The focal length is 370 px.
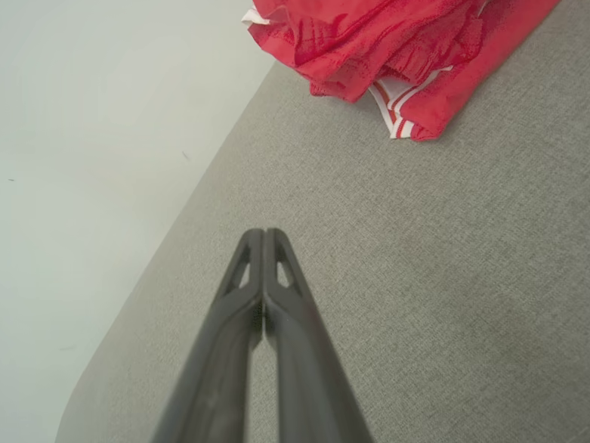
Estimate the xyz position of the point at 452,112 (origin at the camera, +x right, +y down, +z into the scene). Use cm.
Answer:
(7.7, -5.3, 18.0)

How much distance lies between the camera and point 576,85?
15.1 cm

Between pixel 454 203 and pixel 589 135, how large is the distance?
5.7 cm

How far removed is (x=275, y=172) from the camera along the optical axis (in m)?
0.33

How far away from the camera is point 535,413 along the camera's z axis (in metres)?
0.15

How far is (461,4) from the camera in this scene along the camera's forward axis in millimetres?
160

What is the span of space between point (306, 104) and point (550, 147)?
0.685 feet

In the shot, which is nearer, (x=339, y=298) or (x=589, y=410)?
(x=589, y=410)

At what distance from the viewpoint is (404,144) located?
0.21 metres

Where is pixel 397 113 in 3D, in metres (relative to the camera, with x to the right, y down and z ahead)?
(0.058, -0.060, 0.207)

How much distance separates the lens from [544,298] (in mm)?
148

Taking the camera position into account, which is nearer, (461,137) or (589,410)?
(589,410)

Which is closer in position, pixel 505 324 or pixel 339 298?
pixel 505 324

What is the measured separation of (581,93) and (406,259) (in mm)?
101

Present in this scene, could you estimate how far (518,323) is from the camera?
0.494 ft

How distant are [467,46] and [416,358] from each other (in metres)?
0.15

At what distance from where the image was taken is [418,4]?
16.3 centimetres

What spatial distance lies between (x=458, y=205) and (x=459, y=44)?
0.08 meters

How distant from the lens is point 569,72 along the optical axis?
0.507 ft

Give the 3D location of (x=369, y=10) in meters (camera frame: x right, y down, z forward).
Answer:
(0.035, -0.100, 0.171)
